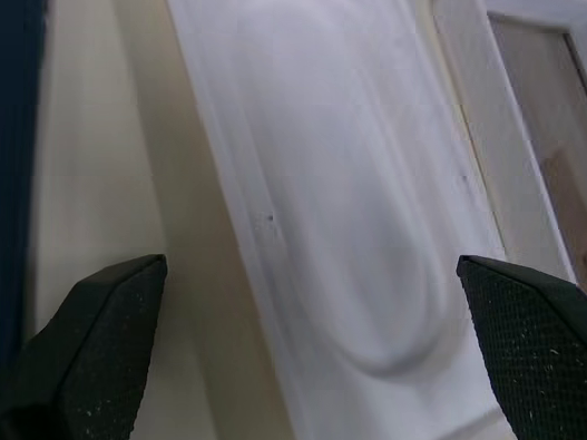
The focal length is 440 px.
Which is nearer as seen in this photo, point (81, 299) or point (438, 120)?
point (81, 299)

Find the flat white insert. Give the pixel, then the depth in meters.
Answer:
(340, 217), 0.130 meters

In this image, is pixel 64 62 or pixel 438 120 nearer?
pixel 64 62

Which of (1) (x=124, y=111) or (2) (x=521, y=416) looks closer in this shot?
(2) (x=521, y=416)

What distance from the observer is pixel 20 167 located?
0.295 ft

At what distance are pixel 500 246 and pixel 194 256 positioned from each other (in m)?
0.113

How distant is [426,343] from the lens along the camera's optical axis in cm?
13.2

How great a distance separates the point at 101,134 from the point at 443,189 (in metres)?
0.111

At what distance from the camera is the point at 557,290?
0.075 meters

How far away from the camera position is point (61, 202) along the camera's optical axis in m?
0.093

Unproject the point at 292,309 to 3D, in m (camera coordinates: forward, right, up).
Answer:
(0.112, 0.000, -0.023)

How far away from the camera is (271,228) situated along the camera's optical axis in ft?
0.380

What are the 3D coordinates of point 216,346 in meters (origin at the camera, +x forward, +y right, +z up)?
(0.100, -0.018, -0.029)

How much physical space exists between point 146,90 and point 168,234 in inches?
1.53

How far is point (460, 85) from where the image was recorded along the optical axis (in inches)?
7.04

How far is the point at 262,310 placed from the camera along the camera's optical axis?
107mm

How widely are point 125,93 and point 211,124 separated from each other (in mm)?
23

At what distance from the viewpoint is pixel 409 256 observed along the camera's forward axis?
5.48 inches
